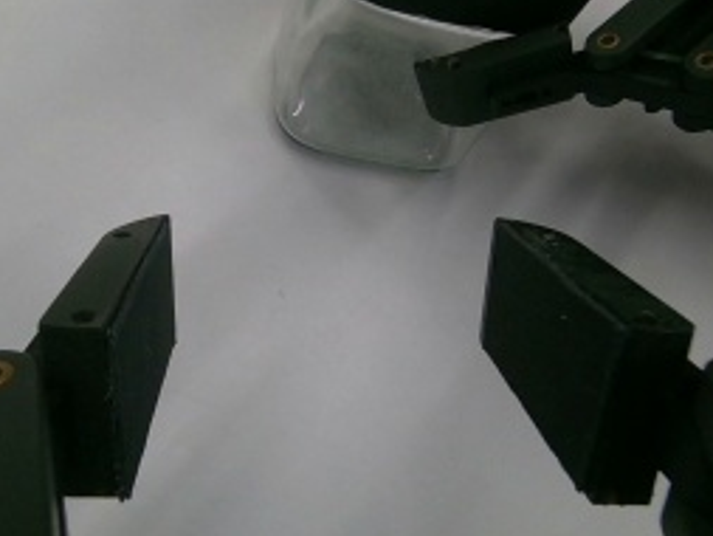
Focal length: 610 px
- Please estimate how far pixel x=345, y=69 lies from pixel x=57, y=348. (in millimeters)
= 136
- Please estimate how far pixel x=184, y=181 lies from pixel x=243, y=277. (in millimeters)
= 38
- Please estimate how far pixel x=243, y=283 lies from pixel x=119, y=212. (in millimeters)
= 44
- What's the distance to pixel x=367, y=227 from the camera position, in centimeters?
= 20.7
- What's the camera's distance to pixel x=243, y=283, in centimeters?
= 18.2
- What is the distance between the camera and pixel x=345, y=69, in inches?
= 7.1
